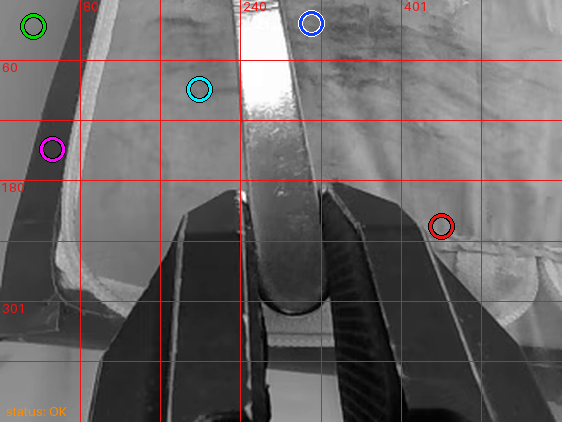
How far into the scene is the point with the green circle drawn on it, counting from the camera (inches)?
5.5

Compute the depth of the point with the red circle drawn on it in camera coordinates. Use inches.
5.1

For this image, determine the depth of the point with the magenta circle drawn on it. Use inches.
5.0

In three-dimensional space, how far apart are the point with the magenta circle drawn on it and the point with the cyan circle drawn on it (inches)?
1.2

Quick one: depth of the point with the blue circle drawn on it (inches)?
5.6

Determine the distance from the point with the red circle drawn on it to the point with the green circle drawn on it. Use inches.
3.7

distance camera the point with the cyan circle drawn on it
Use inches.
5.2

